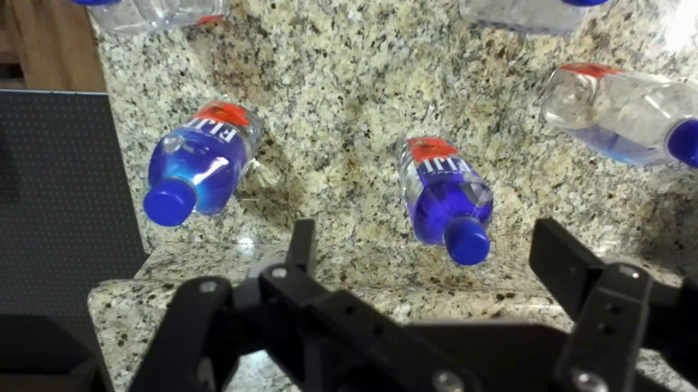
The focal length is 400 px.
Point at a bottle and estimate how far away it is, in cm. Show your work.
Pixel: (447, 194)
Edges: (406, 207), (491, 193)
Apparent size = sqrt((491 - 406)^2 + (207 - 193)^2) = 86 px
Real size ≈ 7.0 cm
Distance = focal length * real size / apparent size = 400 * 7.0 / 86 = 32.6 cm
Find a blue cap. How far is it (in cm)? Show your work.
Pixel: (170, 197)
Edges: (154, 221), (185, 181)
Apparent size = sqrt((185 - 154)^2 + (221 - 181)^2) = 51 px
Real size ≈ 3.4 cm
Distance = focal length * real size / apparent size = 400 * 3.4 / 51 = 26.7 cm
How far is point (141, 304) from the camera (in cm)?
38.8
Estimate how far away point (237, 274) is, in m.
0.439
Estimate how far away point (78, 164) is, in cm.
135.1
